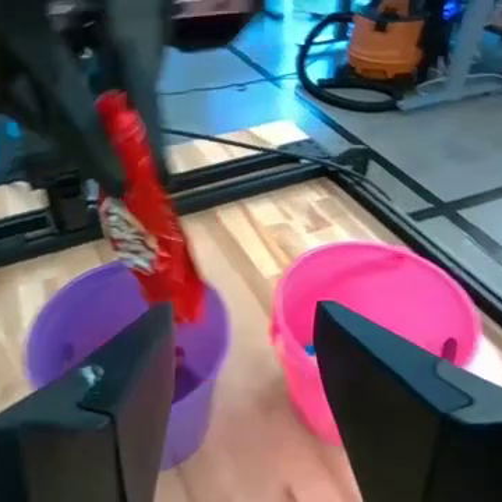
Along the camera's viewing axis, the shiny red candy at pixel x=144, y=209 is 142 mm out.
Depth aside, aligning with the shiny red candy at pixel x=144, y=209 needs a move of 32 mm to the left and 17 mm up.
